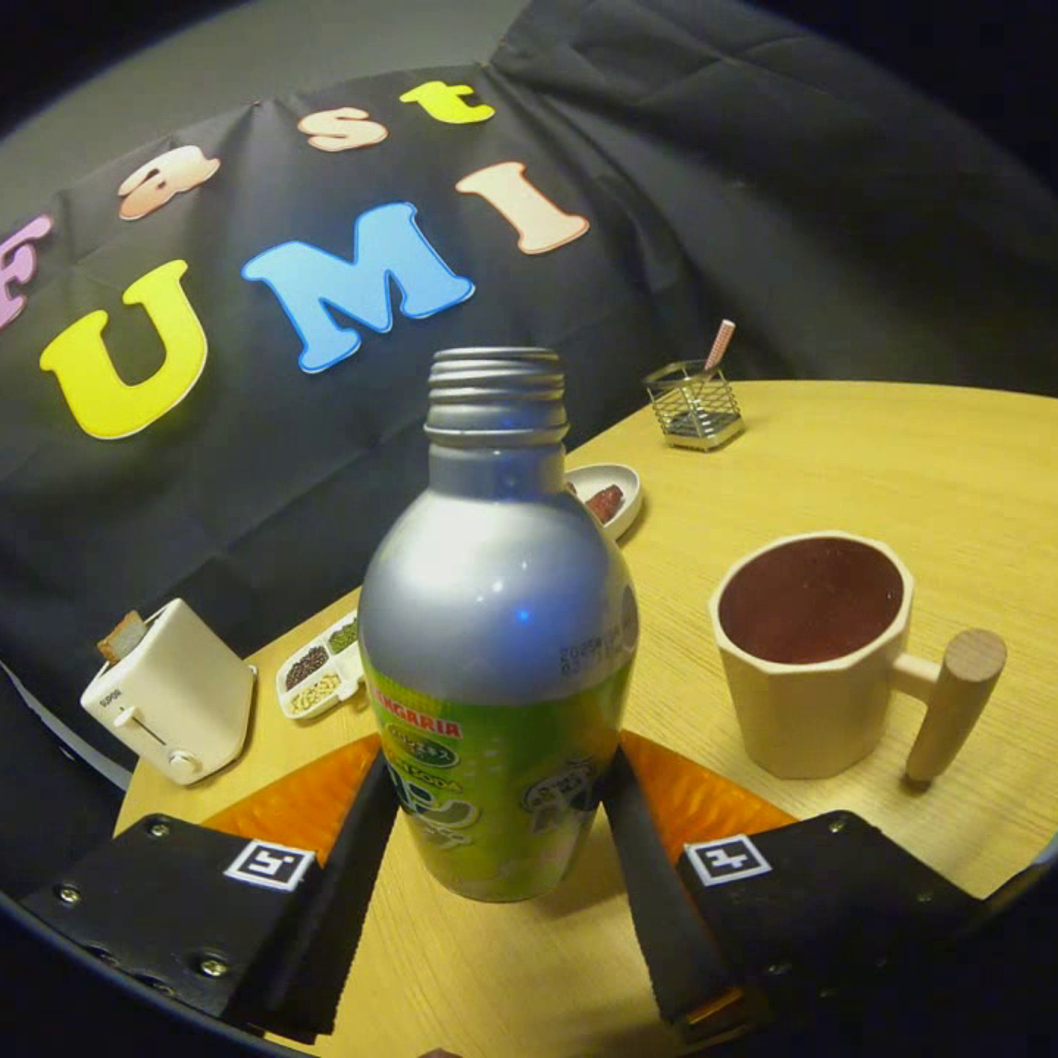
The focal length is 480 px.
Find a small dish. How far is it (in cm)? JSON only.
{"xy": [607, 497], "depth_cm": 51.1}
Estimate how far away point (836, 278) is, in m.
0.532
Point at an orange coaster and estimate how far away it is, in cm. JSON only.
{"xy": [310, 805], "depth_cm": 9.5}
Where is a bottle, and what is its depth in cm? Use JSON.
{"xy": [497, 632], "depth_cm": 8.4}
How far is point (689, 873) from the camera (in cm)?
6.3
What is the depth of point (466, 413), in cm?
8.7
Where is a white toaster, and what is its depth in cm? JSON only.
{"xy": [171, 709], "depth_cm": 34.1}
